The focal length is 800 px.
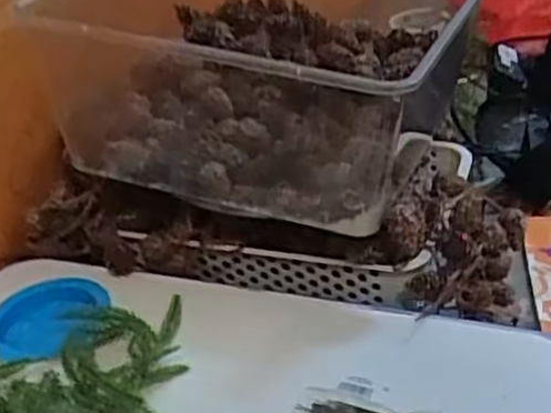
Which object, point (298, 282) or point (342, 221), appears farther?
point (298, 282)

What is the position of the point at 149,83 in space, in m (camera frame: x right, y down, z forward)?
(-0.103, -0.102, 0.683)

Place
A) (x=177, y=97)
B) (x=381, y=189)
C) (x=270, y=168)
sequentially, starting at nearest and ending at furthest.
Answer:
(x=381, y=189) < (x=270, y=168) < (x=177, y=97)

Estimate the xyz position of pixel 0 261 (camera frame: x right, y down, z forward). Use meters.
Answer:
(-0.232, 0.048, 0.709)

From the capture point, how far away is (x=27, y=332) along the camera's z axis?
2.070 ft

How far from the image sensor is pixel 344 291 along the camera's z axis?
2.140ft

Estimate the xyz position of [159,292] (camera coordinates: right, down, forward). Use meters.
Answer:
(-0.092, 0.069, 0.647)

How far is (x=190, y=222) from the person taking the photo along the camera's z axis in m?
0.680

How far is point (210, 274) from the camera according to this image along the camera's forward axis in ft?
2.308

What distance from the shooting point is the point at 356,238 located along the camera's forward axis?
0.586 meters

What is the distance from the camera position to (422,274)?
606 mm

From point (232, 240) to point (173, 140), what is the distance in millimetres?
98

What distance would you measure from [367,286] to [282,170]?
118 millimetres

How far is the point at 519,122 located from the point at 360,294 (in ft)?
1.485

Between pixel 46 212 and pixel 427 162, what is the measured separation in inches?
13.62

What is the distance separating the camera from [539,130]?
0.830m

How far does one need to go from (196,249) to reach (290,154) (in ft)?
0.417

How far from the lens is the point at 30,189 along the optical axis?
0.728 m

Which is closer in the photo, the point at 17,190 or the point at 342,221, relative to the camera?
the point at 342,221

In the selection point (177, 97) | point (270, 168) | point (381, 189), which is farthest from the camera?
point (177, 97)

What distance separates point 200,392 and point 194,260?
0.160 metres

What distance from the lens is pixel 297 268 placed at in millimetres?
654

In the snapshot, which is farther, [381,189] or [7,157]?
[7,157]
